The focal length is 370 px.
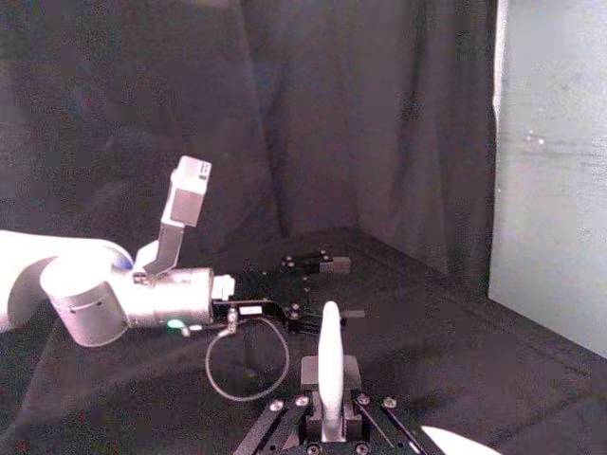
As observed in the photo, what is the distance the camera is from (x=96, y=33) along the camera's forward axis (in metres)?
0.635

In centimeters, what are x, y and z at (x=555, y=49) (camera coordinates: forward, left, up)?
(66.5, -45.4, 32.2)

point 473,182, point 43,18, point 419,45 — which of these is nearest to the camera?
point 43,18

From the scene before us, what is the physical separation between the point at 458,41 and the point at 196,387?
30.81 inches

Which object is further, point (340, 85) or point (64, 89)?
point (340, 85)

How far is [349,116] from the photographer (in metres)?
0.805

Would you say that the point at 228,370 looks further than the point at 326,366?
Yes

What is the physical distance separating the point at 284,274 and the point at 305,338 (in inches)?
5.46

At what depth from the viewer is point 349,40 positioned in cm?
74.6

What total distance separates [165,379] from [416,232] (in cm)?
66.6

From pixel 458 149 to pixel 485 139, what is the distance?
2.18 inches

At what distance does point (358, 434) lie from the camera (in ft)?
0.420

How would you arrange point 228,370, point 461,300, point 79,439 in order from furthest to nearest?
point 461,300, point 228,370, point 79,439

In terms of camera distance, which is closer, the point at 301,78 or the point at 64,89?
the point at 64,89

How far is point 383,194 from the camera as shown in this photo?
88.1cm

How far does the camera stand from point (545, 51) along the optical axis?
68.1 cm

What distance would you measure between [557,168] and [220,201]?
67.0cm

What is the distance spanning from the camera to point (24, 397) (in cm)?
42.3

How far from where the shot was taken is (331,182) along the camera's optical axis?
2.812ft

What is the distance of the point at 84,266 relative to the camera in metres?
0.348

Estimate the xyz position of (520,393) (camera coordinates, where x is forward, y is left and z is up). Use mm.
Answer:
(375, -220, -168)

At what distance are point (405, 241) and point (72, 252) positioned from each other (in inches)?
28.91

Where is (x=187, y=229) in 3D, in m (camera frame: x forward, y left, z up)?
(0.792, 0.245, -0.003)
